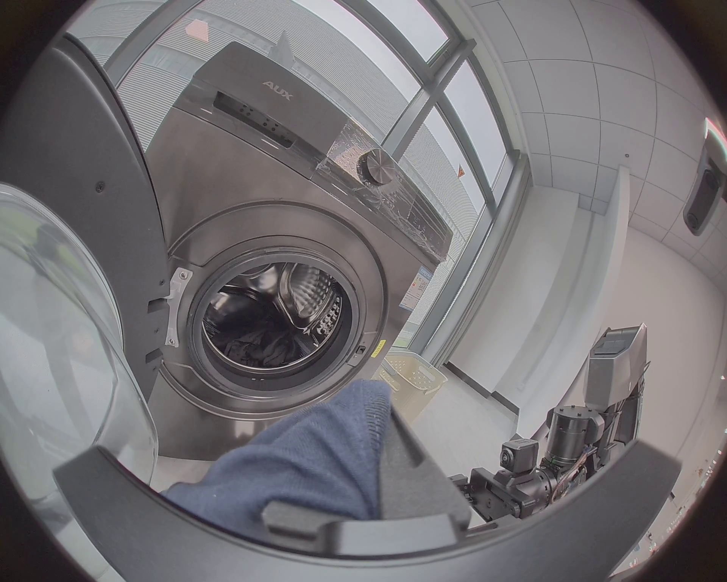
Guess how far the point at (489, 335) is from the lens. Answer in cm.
The camera is 212.3 centimeters from the point at (489, 335).
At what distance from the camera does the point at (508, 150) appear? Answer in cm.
Roughly 177.3 centimeters from the viewpoint.
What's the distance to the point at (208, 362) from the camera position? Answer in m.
I'd estimate 0.270 meters.
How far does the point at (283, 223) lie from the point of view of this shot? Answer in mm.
Estimated at 263 millimeters.
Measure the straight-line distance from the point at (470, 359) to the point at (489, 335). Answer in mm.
It's about 373 millimeters.
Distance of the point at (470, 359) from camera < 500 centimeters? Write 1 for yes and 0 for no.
1
